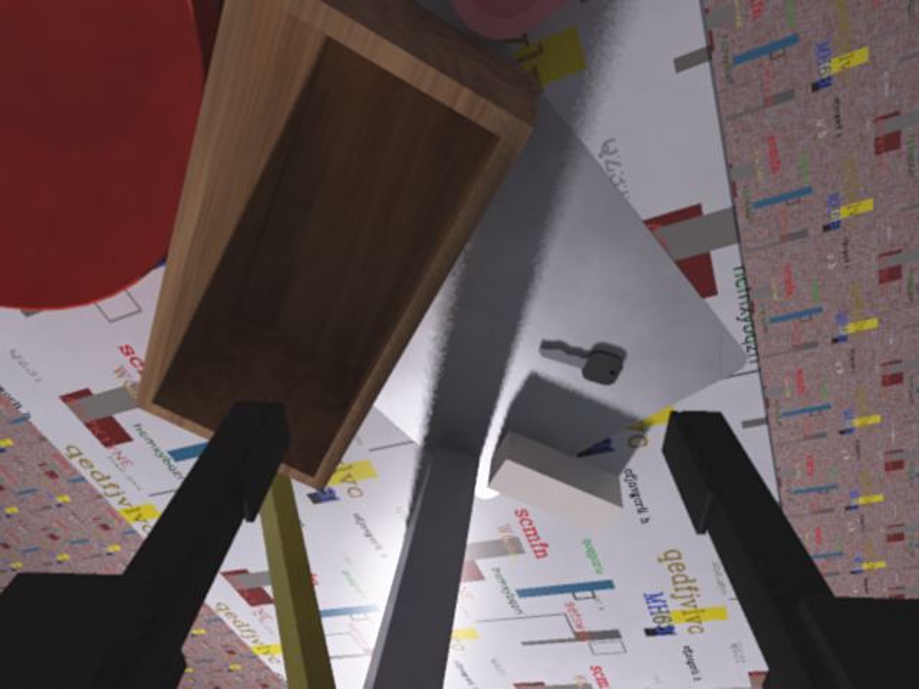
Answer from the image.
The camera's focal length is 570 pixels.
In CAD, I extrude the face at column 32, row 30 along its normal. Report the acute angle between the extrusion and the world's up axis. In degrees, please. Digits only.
0
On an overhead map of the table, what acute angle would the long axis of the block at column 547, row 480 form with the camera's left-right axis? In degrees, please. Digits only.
23
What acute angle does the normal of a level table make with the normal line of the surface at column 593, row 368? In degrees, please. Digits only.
1
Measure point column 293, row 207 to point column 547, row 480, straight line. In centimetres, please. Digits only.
22.3
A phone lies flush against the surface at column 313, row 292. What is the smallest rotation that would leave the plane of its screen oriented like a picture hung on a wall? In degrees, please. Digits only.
90
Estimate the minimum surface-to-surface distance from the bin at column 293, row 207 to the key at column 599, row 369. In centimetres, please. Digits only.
7.6
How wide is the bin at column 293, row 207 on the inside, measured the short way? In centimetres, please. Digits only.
8.5
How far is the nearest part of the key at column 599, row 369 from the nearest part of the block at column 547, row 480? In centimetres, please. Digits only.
6.2
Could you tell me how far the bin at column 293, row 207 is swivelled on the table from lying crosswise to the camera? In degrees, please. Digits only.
62
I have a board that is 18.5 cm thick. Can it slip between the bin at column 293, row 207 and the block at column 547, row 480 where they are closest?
No
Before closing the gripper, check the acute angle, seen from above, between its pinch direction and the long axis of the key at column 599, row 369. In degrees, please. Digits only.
15
